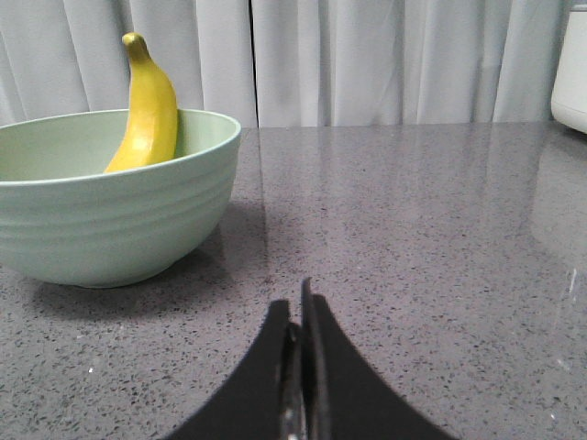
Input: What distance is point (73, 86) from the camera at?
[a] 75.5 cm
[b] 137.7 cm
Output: a
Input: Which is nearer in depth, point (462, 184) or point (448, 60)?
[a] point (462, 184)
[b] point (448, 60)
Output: a
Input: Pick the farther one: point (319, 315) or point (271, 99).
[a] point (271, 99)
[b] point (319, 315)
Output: a
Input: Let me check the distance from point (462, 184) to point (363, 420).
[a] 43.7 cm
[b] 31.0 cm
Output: a
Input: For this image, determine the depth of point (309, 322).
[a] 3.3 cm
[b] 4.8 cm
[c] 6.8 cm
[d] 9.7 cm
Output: d
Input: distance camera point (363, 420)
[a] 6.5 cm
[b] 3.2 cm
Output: a
